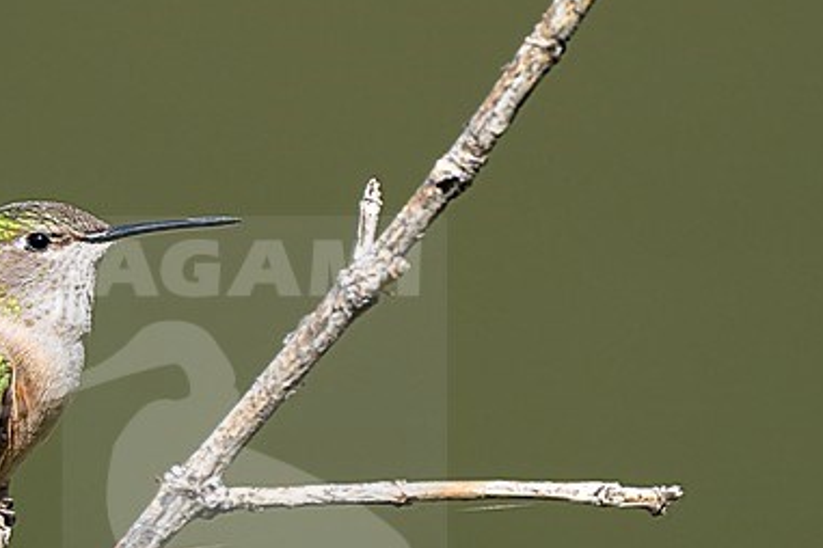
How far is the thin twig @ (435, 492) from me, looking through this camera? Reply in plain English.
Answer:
Depth: 28.1 centimetres.
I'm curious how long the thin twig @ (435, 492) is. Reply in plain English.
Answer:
I make the thin twig @ (435, 492) about 5.5 centimetres.
